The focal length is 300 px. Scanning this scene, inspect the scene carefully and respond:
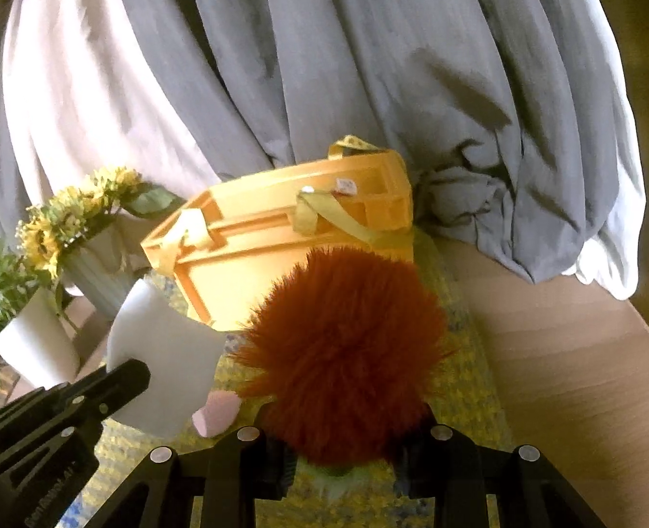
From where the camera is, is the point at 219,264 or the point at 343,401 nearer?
the point at 343,401

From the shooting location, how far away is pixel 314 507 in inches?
6.36

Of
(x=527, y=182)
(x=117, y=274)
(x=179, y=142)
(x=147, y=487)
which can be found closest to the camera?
(x=147, y=487)

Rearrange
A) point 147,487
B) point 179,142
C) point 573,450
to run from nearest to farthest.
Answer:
point 147,487 → point 573,450 → point 179,142

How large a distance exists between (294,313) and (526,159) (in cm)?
37.6

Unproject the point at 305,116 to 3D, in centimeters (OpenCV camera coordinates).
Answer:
(-3.0, -21.4, 39.5)

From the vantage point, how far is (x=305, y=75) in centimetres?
35.3

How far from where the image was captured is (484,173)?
0.41 metres

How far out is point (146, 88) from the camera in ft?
1.43

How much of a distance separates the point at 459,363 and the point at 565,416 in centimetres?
11.7

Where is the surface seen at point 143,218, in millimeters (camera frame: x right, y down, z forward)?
(-376, -104, 534)

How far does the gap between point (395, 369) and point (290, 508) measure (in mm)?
179

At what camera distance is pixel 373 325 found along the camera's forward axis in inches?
3.08

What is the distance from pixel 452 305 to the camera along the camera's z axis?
31.3 centimetres

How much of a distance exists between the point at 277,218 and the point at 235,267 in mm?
81

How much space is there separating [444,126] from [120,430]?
580 mm

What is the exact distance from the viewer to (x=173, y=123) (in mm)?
495

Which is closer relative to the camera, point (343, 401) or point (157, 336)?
point (343, 401)

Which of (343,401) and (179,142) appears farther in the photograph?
(179,142)

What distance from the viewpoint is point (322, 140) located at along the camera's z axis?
415 mm

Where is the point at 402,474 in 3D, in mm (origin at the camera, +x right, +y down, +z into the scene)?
(20, 55, 63)

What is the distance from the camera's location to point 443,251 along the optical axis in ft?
1.38

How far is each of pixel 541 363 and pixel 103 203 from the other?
64.2 cm
